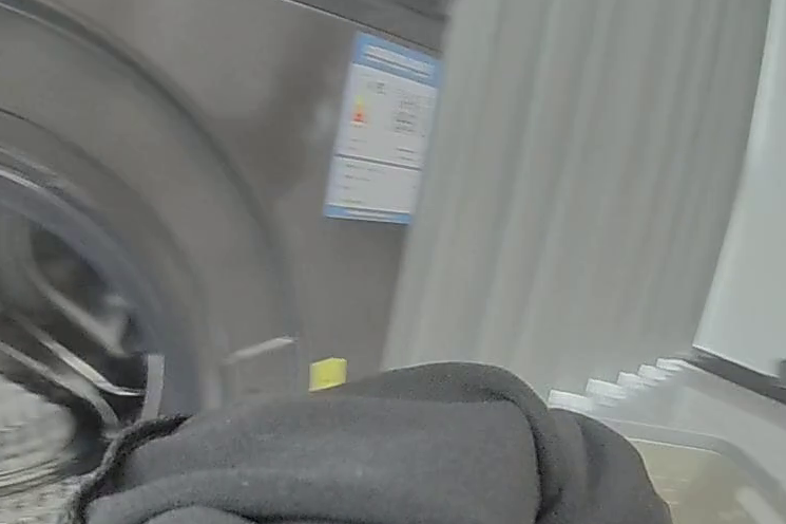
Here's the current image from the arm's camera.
What's your best estimate of how long the label is?
=> ~112mm.
So how far away from us is the label in this picture?
=> ~325mm.
